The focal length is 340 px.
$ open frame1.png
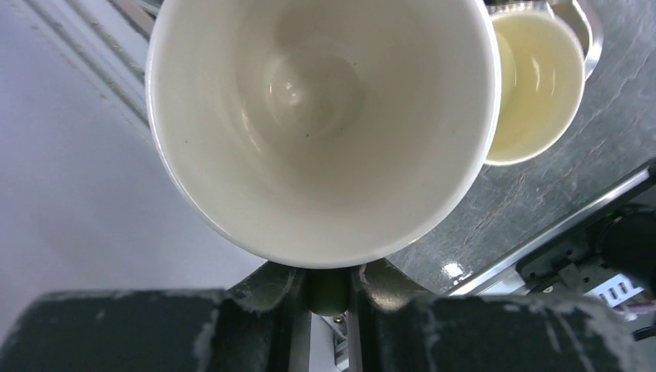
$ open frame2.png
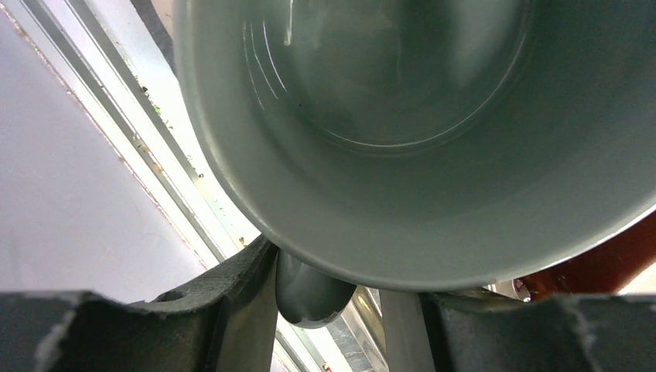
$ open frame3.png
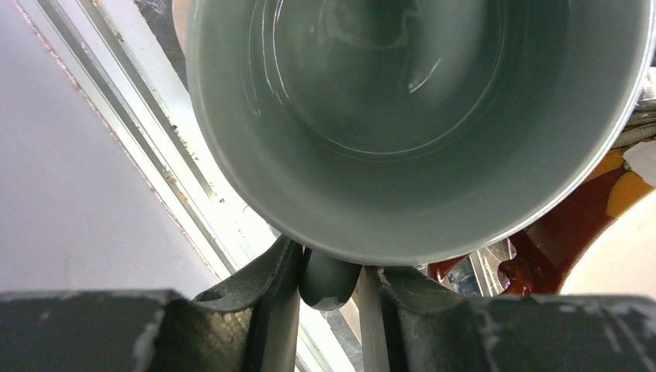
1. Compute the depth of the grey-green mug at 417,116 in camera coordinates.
4.6 in.
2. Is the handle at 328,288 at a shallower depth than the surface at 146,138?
Yes.
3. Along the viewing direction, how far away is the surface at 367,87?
4.9 in.
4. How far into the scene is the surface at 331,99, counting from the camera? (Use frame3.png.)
5.0 in.
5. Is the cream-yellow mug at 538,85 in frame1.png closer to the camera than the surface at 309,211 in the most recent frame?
No.
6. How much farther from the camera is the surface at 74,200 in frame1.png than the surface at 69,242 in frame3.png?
2.6 in.
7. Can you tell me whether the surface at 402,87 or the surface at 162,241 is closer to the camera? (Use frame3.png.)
The surface at 402,87.
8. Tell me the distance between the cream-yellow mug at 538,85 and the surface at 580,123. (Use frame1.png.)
4.1 in.
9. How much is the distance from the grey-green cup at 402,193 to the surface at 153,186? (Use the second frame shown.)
7.4 in.
